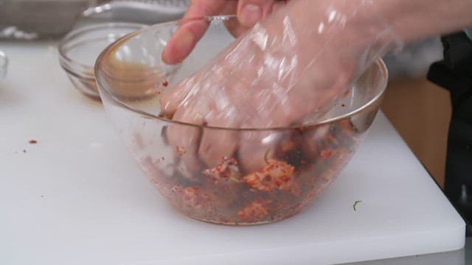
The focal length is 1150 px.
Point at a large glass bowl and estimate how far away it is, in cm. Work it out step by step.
Location: (226, 179)
Edge pixels: (99, 91), (338, 171)
Size in the image = √((338 - 99)² + (171 - 91)²) = 252 px
Real size ≈ 16.0 cm
Depth = focal length · real size / size in the image = 1150 · 16.0 / 252 = 73.0 cm
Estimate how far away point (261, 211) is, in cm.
73.0
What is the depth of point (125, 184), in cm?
78.2
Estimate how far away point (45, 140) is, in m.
0.833
